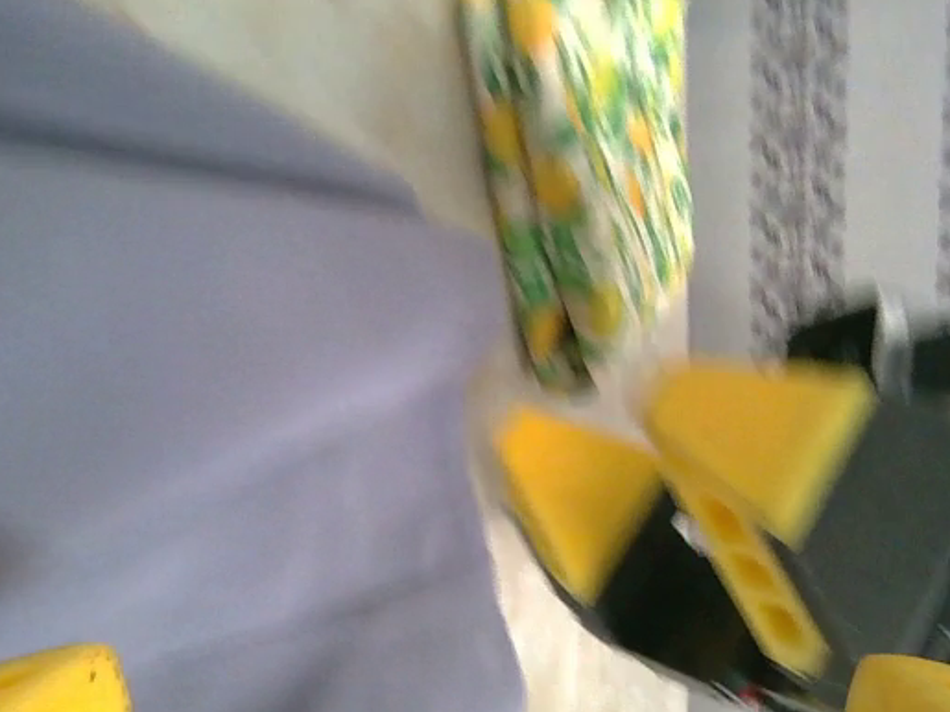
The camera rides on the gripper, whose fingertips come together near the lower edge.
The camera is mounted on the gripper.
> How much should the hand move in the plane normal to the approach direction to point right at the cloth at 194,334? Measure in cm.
6.3 cm to the left / 2.1 cm up
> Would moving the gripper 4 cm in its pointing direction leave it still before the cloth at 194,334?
Yep
